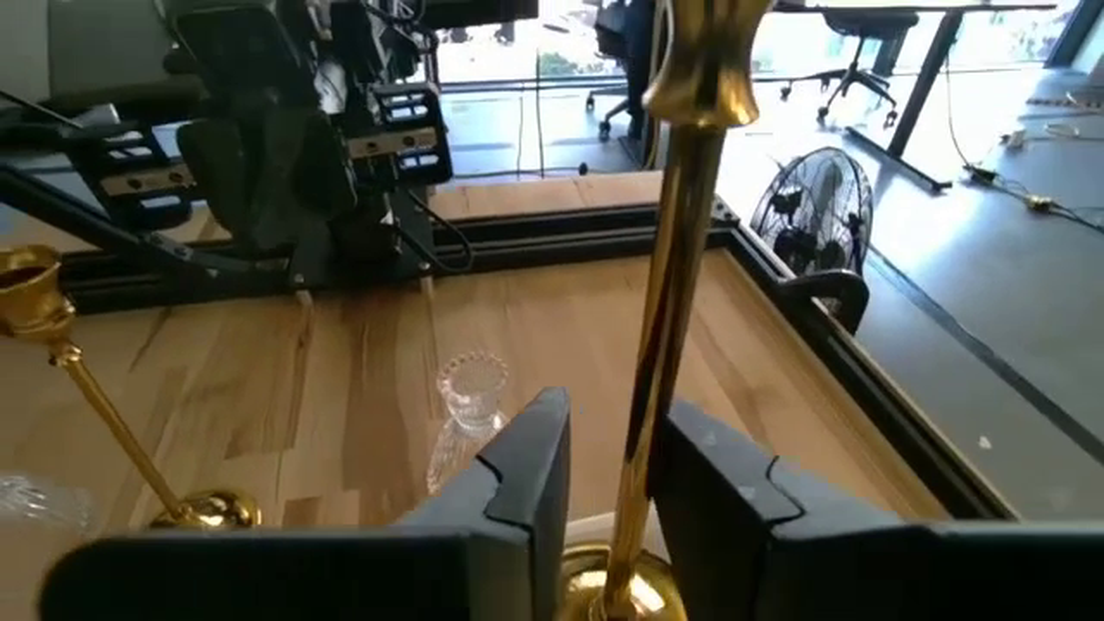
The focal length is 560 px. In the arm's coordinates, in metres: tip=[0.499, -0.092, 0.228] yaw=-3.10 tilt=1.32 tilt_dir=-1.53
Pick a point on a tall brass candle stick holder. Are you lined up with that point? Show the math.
Tall brass candle stick holder: at (671, 259)
Spot straight below the gripper: (597, 592)
Gap right in the picture: about 0.002 m
Gap up in the picture: about -0.019 m (as if seen from straight overhead; perspective puts the point's pixel above the landing spot)
Picture right, in the arm's axes = (cos(yaw), sin(yaw)) = (cos(-3.10), sin(-3.10)) = (-0.999, -0.042)
Picture up, in the arm's axes = (-sin(yaw), cos(yaw)) = (0.042, -0.999)
Move = gap right * picture right + gap up * picture up = 0.002 * (-0.999, -0.042) + (-0.019) * (0.042, -0.999) = (-0.003, 0.019) m
Target = tip + move = (0.499, -0.092) + (-0.003, 0.019) = (0.496, -0.073) m
Length of the move = sqrt((-0.003)^2 + 0.019^2) = 0.019 m
Lined up (within 0.02 m)? 0.019 < 0.02, so yes
